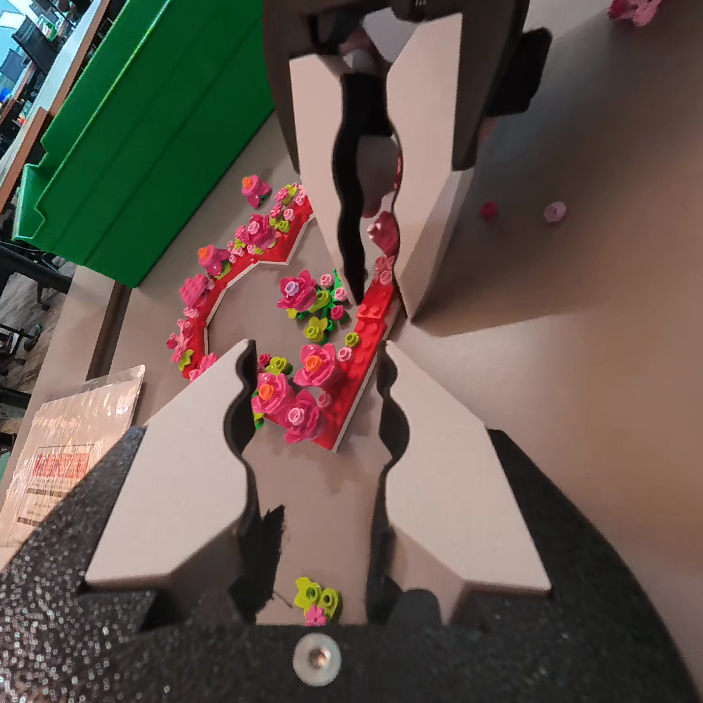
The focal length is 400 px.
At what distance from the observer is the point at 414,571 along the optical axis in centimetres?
6.7

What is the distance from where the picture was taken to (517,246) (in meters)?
0.18

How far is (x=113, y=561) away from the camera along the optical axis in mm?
58

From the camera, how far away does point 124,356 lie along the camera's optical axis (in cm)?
34.2

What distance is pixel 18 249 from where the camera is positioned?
4.711 feet

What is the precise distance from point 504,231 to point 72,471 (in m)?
0.36

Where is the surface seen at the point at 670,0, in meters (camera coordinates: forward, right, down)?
(0.191, 0.129, -0.143)

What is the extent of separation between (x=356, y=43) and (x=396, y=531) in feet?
0.59

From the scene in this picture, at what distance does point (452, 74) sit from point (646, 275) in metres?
0.09

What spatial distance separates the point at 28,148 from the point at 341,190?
202.2 cm

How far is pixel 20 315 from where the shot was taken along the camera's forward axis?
359.5 centimetres

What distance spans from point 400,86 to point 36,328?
407.1 cm

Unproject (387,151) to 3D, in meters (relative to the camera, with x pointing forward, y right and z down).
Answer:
(0.201, 0.015, -0.094)

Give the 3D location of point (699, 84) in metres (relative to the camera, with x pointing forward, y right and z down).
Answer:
(0.168, 0.126, -0.096)

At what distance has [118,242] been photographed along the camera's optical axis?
348 mm

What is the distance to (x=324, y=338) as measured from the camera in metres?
0.22

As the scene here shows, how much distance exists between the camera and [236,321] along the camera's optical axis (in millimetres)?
269

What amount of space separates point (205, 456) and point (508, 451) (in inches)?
2.60
